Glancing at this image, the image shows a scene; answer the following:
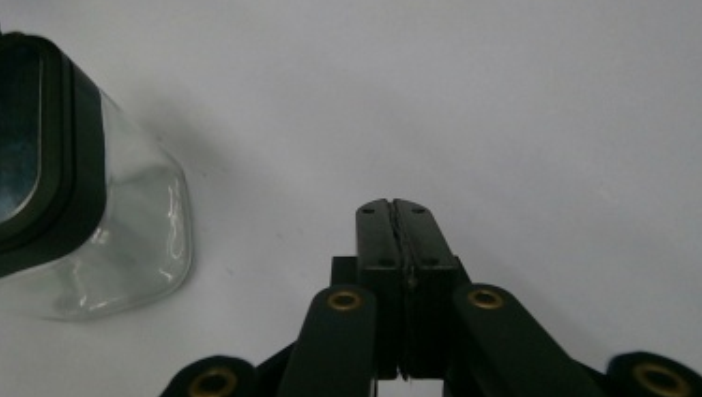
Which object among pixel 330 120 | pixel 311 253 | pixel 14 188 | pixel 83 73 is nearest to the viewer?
pixel 14 188

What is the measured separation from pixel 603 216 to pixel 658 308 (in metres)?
0.041

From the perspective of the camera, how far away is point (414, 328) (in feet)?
0.253

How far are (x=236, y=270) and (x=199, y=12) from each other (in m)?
0.162

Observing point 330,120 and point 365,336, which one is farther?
point 330,120

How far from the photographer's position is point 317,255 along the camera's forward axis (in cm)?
18.2

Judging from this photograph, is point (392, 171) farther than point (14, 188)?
Yes

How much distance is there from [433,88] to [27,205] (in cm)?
17.2

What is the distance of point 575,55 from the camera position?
20.4 cm

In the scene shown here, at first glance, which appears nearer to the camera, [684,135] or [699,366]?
[699,366]

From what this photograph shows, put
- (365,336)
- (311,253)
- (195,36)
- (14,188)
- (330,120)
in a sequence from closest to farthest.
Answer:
(365,336) < (14,188) < (311,253) < (330,120) < (195,36)

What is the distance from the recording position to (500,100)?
19.9 cm

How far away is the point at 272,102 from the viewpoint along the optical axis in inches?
8.47

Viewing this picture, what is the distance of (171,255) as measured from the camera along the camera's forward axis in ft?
0.624

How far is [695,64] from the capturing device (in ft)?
0.642

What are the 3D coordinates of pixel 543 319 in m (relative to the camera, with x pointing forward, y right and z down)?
(0.160, 0.077, 0.048)

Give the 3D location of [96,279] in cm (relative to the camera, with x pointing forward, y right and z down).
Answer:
(18.9, -11.9, 3.8)

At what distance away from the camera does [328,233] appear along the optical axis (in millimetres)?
185

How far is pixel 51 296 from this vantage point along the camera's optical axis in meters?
0.186

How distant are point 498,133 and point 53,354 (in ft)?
0.743

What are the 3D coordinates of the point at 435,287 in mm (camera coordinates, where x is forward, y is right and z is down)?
(76, 16, 17)

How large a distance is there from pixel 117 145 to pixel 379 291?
19.6cm

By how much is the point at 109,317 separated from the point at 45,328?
0.030 meters
